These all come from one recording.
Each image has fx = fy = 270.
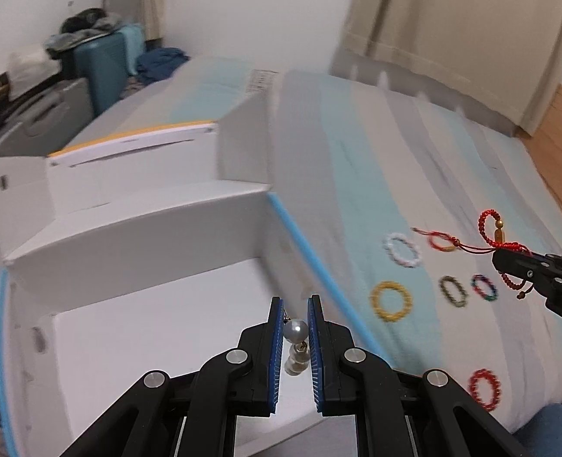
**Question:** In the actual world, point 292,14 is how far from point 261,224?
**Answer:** About 108.4 centimeters

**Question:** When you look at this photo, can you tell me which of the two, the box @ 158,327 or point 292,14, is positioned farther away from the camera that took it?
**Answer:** Point 292,14

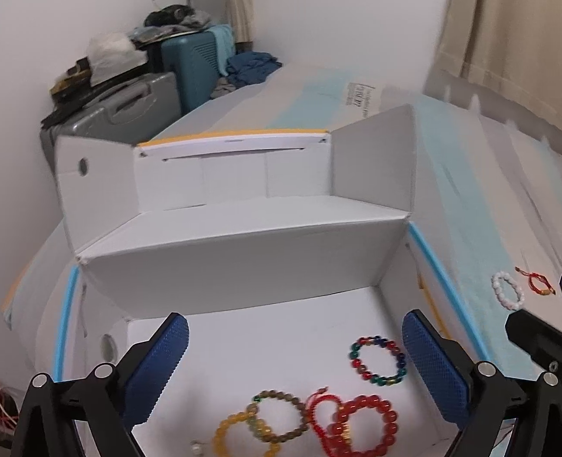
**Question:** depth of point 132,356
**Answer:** About 7.4 centimeters

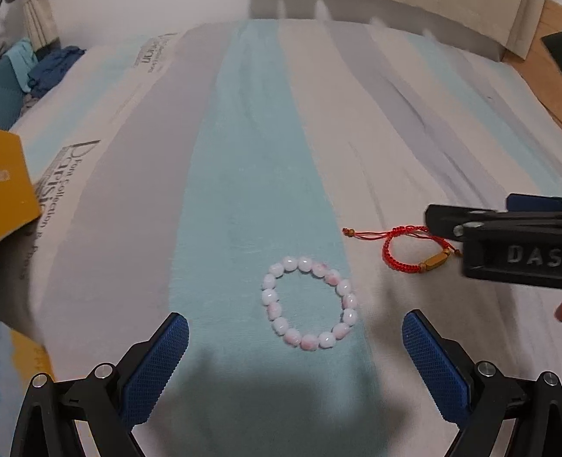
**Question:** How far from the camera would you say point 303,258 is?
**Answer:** About 20.6 centimeters

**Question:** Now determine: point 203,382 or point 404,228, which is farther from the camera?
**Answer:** Point 404,228

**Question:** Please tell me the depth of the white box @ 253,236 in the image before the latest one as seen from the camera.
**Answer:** About 22.8 centimeters

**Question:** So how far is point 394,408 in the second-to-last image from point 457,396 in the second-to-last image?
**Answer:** About 21.9 centimeters

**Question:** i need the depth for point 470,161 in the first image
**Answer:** About 81.8 centimeters

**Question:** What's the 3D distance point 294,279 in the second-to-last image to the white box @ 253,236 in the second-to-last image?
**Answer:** About 8.1 centimeters

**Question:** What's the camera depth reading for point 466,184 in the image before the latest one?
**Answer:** About 53.5 centimeters

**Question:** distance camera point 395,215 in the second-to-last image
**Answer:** About 25.0 centimeters

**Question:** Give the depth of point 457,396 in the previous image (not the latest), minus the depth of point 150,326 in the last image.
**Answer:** -11.9 centimeters

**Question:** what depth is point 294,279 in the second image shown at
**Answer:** About 28.1 centimeters

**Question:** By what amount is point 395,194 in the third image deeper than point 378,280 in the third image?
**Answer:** About 6.7 centimeters

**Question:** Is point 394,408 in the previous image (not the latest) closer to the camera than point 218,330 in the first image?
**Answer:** Yes

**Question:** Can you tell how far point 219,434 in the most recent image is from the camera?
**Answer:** About 13.1 centimeters

